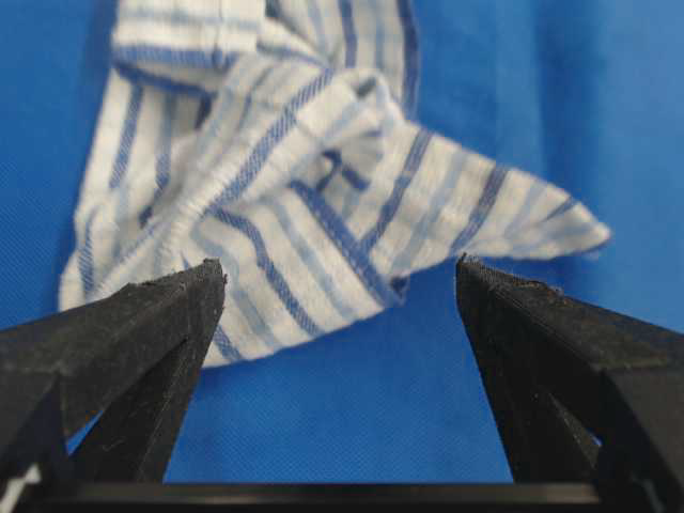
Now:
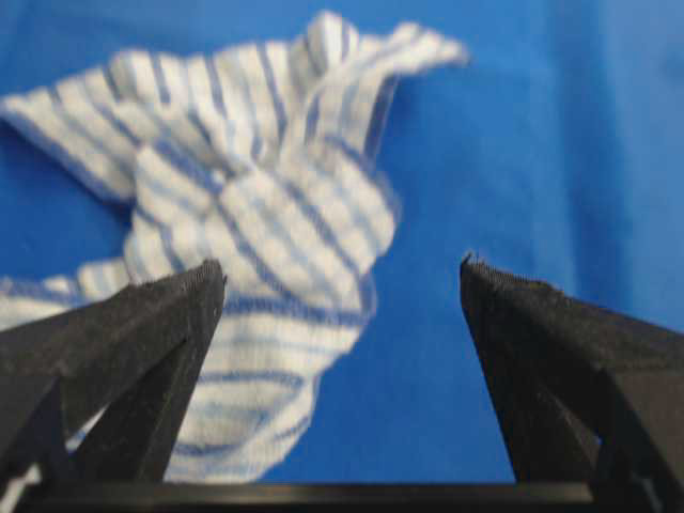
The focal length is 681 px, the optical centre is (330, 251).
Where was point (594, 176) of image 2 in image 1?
[575, 24]
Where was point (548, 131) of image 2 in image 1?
out of view
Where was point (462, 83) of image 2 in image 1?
out of view
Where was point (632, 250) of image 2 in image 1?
[612, 107]
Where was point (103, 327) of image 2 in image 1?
on the gripper
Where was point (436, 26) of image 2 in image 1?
out of view
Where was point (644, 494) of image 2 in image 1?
on the gripper
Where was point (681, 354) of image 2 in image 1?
on the gripper
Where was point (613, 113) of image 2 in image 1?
out of view
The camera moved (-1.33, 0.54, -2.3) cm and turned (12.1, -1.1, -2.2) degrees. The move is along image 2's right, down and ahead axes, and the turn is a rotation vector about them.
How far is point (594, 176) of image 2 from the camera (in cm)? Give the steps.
In image 1: (575, 24)
Lens distortion: small
Without the rotation = (575, 24) rotated by (-12.1, 1.1, 2.2) degrees = (584, 184)
Shift in x = 584 − 594 = -10 px
Pixels from centre = 584 − 330 = 254 px
Depth = (focal length × move right − pixels from centre × move ahead) ÷ shift = (681 × (-1.33) − 254 × (-2.3)) ÷ (-10) = (-905.73 − (-584.2)) ÷ (-10) = -321.53 ÷ (-10) = 32.2 cm
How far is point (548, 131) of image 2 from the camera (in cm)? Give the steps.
In image 1: out of view, so can't triangulate
Estimated depth ≈ 34.2 cm
